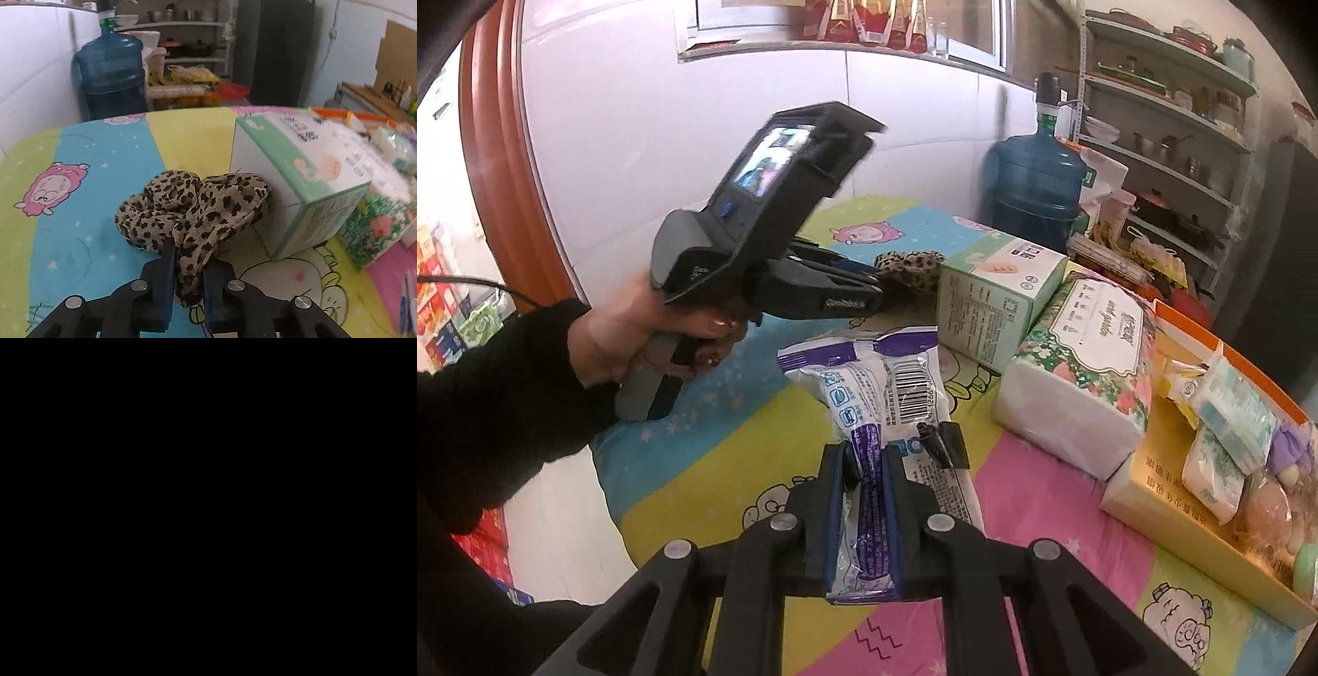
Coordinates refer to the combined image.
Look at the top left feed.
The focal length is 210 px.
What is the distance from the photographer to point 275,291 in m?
0.120

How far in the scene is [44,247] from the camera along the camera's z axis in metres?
0.126

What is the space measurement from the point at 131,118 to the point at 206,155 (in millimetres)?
136

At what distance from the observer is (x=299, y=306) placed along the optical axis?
6.1 cm

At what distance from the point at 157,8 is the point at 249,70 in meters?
1.047

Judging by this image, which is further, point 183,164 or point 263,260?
point 183,164

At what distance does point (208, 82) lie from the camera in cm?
128.6

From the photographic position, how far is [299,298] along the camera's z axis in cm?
6.5

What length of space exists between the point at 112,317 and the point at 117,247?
9.1 cm

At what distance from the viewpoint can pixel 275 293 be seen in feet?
0.390

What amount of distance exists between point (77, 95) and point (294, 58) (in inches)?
73.16

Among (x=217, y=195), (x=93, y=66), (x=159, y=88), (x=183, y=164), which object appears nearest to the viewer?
(x=217, y=195)

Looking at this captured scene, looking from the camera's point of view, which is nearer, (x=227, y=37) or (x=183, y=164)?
(x=183, y=164)

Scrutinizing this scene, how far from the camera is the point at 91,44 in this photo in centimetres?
61.4

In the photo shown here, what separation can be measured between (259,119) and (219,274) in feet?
0.373

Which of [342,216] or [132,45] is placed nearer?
[342,216]

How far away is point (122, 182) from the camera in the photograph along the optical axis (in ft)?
0.620

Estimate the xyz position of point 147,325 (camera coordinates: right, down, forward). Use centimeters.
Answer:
(-2.1, 5.6, 6.0)

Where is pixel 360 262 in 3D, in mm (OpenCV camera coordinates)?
(122, 69, 125)

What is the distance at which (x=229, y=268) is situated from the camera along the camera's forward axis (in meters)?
0.090

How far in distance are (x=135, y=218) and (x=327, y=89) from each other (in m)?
2.231

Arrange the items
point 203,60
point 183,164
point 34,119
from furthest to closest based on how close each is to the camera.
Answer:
point 203,60, point 34,119, point 183,164

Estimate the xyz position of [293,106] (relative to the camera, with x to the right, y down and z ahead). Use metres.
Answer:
(0.913, -0.673, 2.100)
